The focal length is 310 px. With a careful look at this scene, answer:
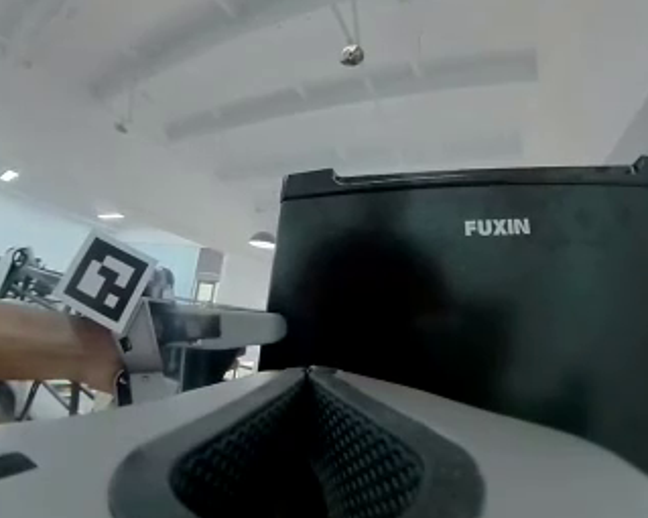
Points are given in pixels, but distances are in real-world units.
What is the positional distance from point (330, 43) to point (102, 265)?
3513mm

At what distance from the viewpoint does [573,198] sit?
207 millimetres

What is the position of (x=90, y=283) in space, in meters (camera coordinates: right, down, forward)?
(-0.176, 0.024, 0.200)

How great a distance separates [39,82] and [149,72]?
6.078 feet

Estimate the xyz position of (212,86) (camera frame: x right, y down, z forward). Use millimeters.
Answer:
(-1497, -2276, 3516)

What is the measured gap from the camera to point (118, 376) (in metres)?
0.21

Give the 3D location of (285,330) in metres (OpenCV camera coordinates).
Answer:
(-0.035, 0.066, 0.283)

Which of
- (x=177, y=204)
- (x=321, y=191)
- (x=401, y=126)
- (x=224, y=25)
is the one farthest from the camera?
(x=177, y=204)

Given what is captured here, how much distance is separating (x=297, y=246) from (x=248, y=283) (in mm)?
6246

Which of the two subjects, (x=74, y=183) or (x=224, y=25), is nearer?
(x=224, y=25)

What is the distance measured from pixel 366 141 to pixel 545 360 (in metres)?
4.69

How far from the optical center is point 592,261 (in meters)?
0.20

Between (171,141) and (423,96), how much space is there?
4.09 m

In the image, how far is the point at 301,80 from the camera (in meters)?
3.42

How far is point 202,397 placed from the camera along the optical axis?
0.09 meters

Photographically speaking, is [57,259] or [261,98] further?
[57,259]

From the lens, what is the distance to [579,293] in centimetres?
19.9

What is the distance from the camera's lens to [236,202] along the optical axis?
6325 mm

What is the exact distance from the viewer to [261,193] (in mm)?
6152

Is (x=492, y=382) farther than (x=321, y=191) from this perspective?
No

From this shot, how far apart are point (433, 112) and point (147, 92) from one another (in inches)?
160.48

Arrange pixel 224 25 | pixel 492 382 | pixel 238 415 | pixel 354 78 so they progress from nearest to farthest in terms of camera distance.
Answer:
pixel 238 415 < pixel 492 382 < pixel 224 25 < pixel 354 78

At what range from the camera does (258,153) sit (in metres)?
5.00
